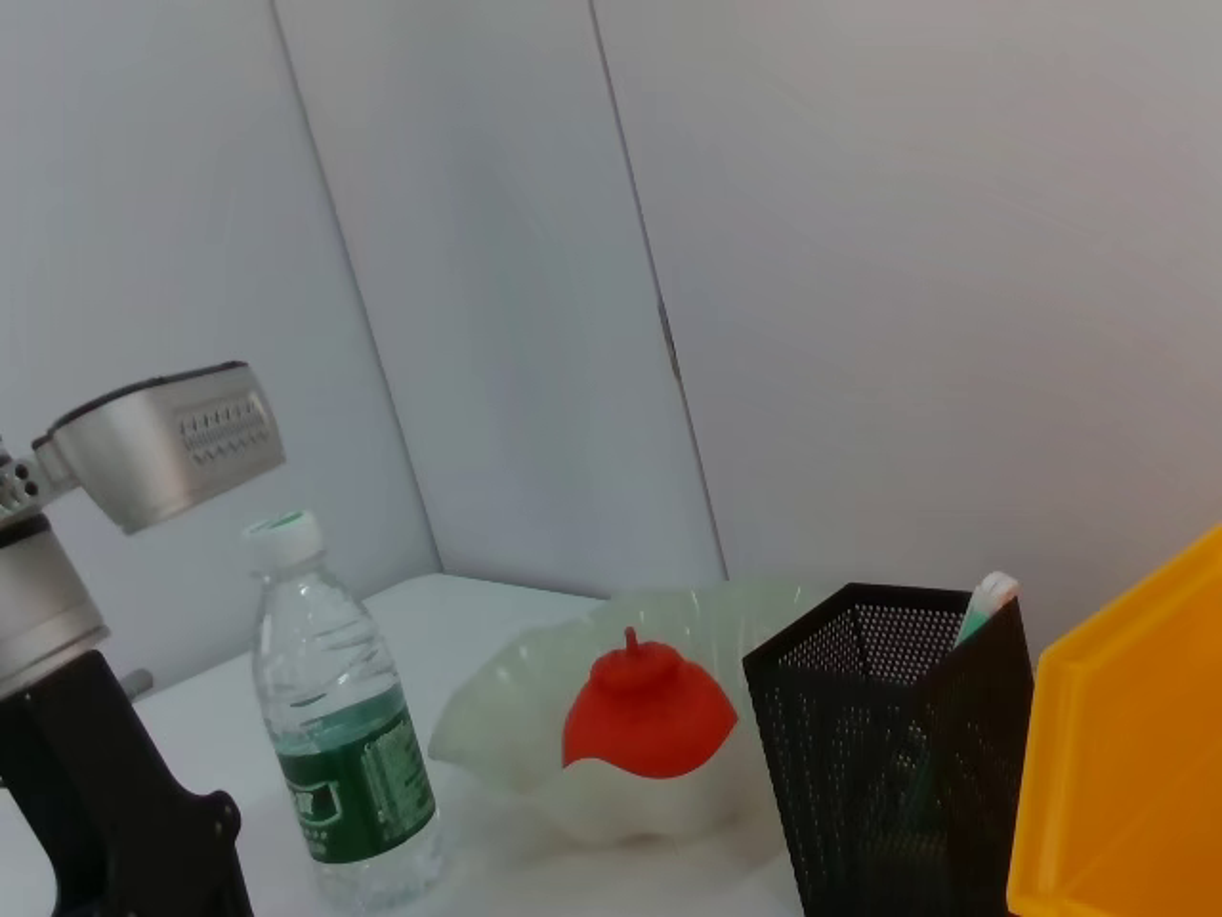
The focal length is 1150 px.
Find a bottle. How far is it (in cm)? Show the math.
Position in the image: (329, 686)
Edges: (269, 733), (401, 689)
Span in pixels = √((401 − 269)² + (733 − 689)²) = 139 px
True span ≈ 5.8 cm
Distance = focal length × true span / span in pixels = 1150 × 5.8 / 139 = 48.0 cm
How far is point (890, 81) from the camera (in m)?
0.532
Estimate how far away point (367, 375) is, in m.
1.021
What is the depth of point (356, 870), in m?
0.509
